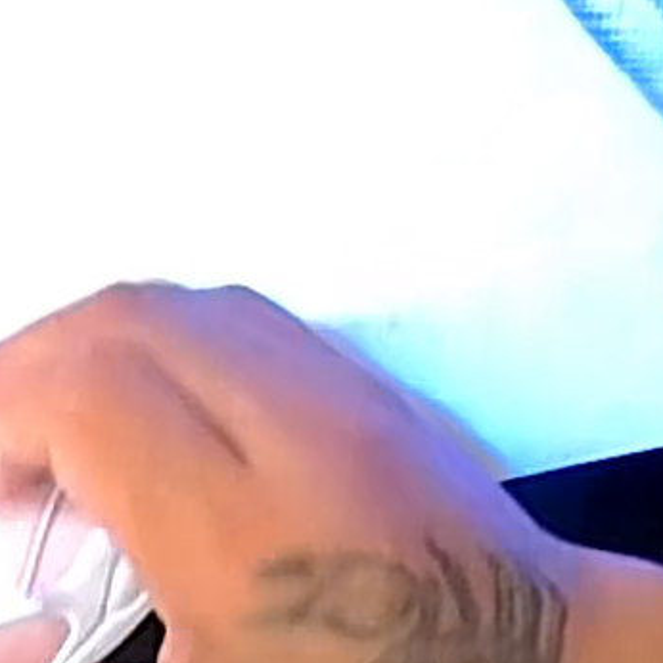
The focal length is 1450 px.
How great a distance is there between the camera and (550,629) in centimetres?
28.4

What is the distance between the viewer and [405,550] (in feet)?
0.872

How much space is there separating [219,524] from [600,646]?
91mm

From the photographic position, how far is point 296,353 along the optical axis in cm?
28.9

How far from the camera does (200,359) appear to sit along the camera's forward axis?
272mm

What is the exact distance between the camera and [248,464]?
0.262 meters

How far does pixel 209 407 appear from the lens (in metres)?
0.265

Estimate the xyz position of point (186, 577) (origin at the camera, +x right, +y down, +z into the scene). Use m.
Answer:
(-0.025, 0.043, 0.253)

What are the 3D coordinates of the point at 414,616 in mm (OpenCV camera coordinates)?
(15, 53, 265)

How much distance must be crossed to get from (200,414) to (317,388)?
2.8cm

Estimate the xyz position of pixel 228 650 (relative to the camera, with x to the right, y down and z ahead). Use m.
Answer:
(-0.018, 0.057, 0.256)

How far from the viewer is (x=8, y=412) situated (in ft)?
0.914

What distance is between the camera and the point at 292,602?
253 mm

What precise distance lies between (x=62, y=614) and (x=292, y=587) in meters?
0.076

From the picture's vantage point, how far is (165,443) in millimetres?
257

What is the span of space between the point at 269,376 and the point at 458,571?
0.170 feet
